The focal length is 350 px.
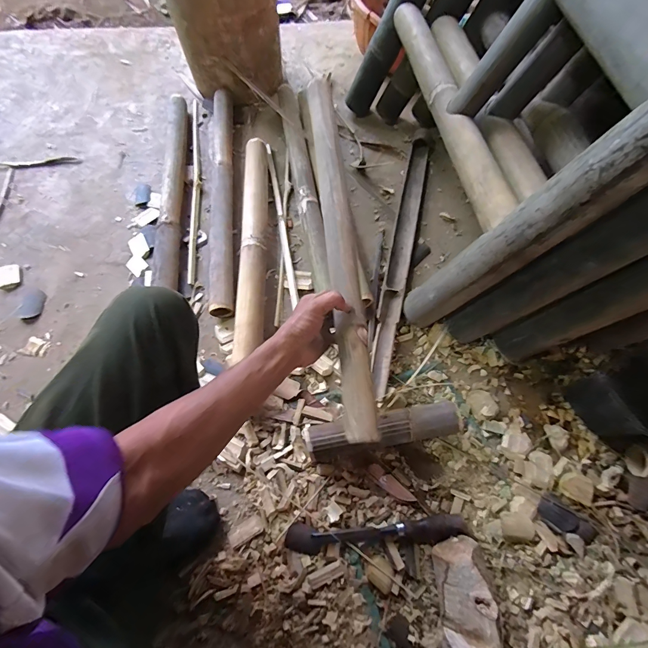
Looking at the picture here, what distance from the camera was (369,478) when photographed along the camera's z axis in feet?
1.93

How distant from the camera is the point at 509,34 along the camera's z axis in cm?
50.9

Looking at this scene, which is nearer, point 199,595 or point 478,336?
point 199,595

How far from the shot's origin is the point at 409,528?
1.782ft

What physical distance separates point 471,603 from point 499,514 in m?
0.14

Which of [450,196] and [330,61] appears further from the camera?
[330,61]

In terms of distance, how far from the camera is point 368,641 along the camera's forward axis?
0.50 metres

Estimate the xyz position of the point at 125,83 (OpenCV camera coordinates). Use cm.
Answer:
(-56.8, -68.6, 98.8)

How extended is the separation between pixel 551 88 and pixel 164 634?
1.05 m

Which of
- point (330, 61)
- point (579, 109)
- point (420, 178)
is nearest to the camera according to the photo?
point (579, 109)

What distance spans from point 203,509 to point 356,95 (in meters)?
0.99

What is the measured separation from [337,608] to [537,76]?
87.7 centimetres

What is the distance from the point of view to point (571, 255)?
1.546 ft

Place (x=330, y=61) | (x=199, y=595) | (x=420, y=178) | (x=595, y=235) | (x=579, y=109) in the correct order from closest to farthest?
(x=595, y=235) < (x=199, y=595) < (x=579, y=109) < (x=420, y=178) < (x=330, y=61)

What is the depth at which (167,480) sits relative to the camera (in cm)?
34.3

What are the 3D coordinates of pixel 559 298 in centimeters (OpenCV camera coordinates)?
(35.6, -3.9, 52.4)

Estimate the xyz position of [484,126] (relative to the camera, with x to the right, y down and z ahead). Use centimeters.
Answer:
(28.0, -34.4, 60.3)

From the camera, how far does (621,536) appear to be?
1.801 ft

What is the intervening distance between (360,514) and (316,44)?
4.257 ft

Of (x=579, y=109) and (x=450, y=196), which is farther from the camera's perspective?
(x=450, y=196)

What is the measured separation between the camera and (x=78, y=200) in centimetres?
84.2

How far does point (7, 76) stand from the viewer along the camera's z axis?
101.2cm

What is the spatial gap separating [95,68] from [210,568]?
132.0cm
